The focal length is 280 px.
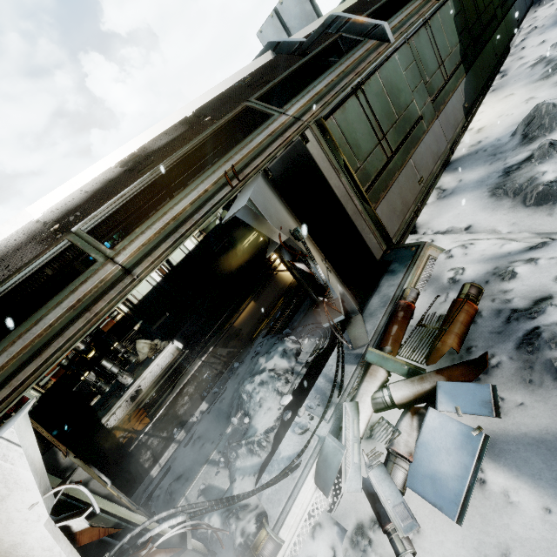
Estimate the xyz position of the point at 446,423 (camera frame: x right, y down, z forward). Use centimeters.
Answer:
(168, 144, 278)

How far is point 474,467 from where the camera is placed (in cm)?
249

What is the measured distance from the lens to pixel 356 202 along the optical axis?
503 cm

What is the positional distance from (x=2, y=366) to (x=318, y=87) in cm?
605

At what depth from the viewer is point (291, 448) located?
3.58 m

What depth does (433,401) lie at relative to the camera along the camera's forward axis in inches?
123

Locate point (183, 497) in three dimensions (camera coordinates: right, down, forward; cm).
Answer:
(-140, 323, 411)

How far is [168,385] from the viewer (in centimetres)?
807

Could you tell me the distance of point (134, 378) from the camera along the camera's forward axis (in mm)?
8883

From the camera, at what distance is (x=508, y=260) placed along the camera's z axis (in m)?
3.79

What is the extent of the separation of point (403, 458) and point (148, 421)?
6.51 metres

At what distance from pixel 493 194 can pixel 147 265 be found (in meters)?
5.96

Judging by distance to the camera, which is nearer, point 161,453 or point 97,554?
point 97,554

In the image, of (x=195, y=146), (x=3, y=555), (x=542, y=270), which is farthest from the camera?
(x=195, y=146)

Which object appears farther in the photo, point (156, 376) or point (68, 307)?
point (156, 376)

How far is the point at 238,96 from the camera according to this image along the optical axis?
632 centimetres

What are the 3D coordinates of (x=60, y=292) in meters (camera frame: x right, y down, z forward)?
(-2.34, 0.15, 2.99)

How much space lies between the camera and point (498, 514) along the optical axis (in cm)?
237

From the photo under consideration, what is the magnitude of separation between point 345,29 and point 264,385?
7.88 metres

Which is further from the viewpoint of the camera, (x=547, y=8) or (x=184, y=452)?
(x=547, y=8)

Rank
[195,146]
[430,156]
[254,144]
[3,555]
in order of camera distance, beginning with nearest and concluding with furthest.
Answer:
[3,555] < [254,144] < [195,146] < [430,156]

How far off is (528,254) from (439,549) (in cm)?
348

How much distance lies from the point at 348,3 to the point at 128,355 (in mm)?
14025
